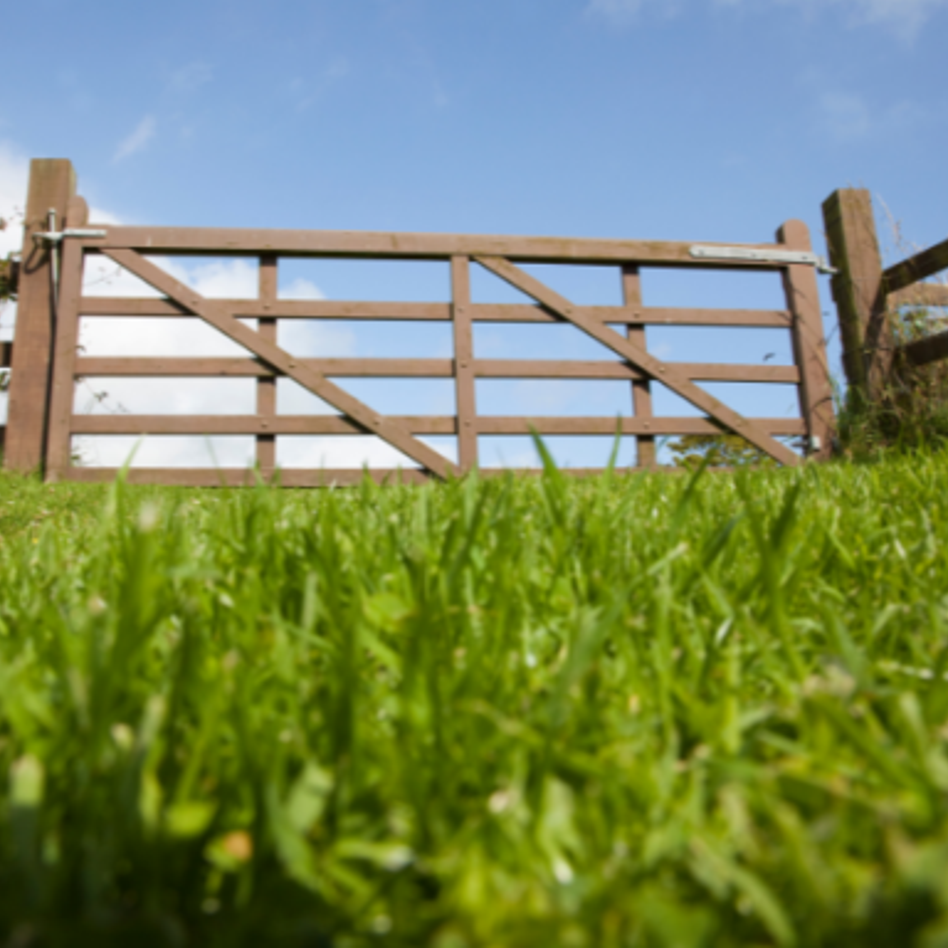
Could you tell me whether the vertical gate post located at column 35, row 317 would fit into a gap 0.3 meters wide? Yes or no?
Yes
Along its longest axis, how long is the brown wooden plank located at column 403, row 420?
close to 3.07 meters
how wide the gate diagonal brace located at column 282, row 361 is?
Something like 0.08 meters.
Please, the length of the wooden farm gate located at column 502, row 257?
It comes to about 3.44 meters.
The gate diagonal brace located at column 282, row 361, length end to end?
Somewhere around 1.75 meters.
